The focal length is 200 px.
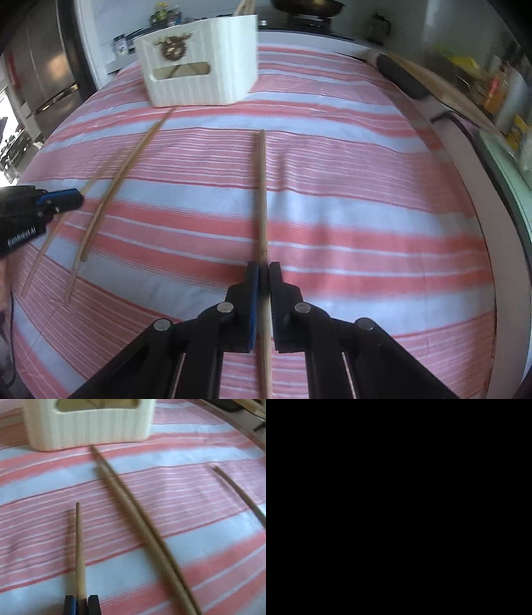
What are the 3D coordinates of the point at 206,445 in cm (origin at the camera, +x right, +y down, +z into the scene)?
(11.9, -9.9, 30.2)

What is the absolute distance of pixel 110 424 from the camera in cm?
23.0

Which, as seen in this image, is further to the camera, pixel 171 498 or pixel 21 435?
pixel 21 435

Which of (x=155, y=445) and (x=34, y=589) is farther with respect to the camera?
(x=155, y=445)

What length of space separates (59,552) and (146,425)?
195 millimetres

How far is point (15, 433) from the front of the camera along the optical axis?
0.808 feet

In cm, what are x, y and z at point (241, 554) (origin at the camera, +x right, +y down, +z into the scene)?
(10.5, 3.7, 17.1)

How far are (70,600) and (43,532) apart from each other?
66 mm

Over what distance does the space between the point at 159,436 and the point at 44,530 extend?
0.216 metres

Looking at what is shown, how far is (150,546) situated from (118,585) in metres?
0.040

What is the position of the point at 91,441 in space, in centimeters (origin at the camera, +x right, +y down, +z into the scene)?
(-4.6, -8.1, 23.5)

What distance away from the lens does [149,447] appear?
0.846ft

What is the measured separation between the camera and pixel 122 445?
24.8 centimetres

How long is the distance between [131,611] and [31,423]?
8.33 inches

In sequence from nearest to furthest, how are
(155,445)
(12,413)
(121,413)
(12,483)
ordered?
(12,483) < (121,413) < (155,445) < (12,413)

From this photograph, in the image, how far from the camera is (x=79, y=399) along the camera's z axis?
19.2 centimetres

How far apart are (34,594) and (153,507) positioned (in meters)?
0.121

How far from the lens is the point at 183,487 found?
0.701 ft

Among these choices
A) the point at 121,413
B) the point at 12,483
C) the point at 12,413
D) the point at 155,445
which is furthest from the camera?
the point at 12,413

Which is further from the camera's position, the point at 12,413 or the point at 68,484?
the point at 12,413

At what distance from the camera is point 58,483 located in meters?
0.184

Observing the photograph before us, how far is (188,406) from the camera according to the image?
430 millimetres

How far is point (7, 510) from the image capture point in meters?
0.152
